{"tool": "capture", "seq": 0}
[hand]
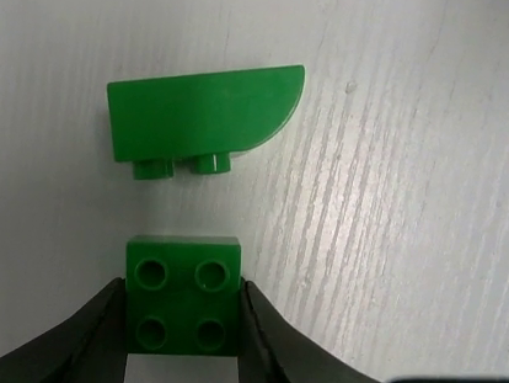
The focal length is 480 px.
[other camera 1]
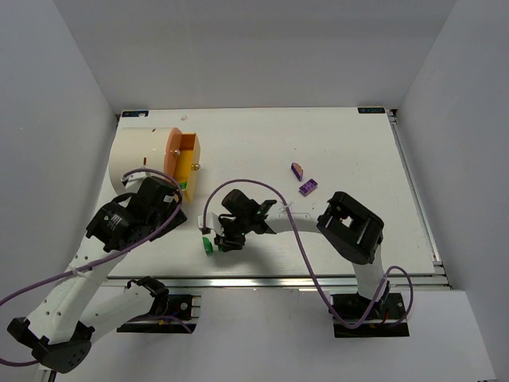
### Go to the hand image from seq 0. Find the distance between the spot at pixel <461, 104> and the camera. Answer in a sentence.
The spot at pixel <461, 104> is at a depth of 15.3 cm.

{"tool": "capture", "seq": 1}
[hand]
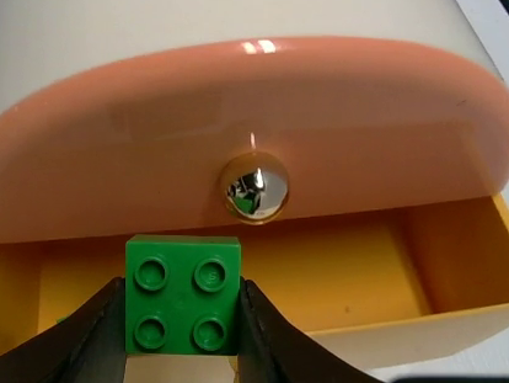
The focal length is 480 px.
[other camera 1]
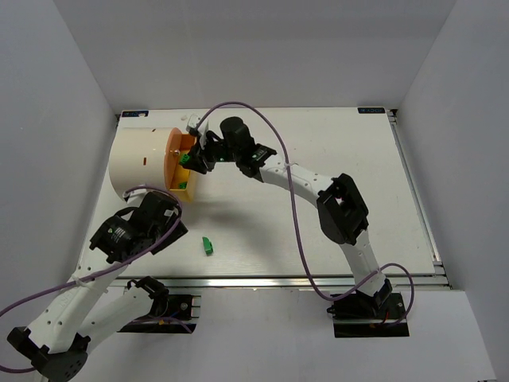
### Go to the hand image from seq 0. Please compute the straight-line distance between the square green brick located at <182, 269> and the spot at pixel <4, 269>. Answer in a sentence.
The square green brick located at <182, 269> and the spot at pixel <4, 269> sit about 6.1 cm from each other.

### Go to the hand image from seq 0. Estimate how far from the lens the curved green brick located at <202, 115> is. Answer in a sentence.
In camera coordinates, the curved green brick located at <202, 115> has a depth of 11.6 cm.

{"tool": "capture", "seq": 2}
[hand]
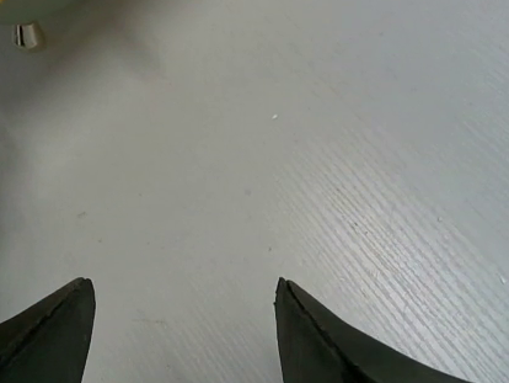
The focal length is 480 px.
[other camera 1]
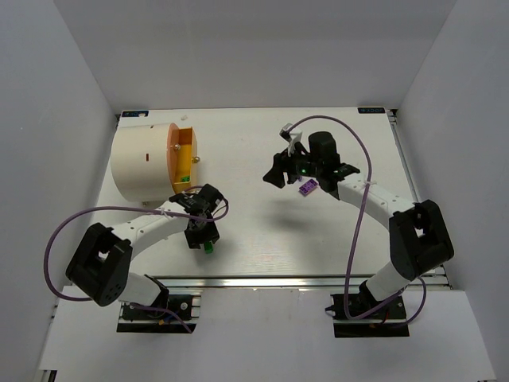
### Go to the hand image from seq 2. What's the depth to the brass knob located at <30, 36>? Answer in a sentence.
The brass knob located at <30, 36> is at a depth of 38.8 cm.

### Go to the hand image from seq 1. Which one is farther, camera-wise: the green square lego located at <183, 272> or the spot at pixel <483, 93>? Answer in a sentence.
As for the green square lego located at <183, 272> and the spot at pixel <483, 93>, the farther away is the spot at pixel <483, 93>.

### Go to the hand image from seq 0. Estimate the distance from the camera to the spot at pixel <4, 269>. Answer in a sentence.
The picture puts the spot at pixel <4, 269> at a depth of 14.2 cm.

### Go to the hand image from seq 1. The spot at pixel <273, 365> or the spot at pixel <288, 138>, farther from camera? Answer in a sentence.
Ranking the spot at pixel <273, 365> and the spot at pixel <288, 138> by depth, the farther comes out as the spot at pixel <288, 138>.

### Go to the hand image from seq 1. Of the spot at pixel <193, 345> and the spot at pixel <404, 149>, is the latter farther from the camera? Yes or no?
yes

